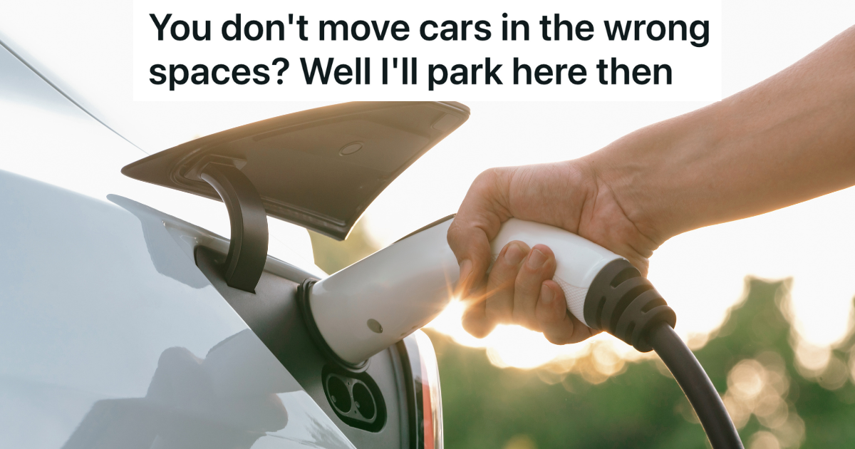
(1) i need the depth for the rubber grip on connector at pixel <625, 304>
Solution: I'd estimate 424 millimeters.
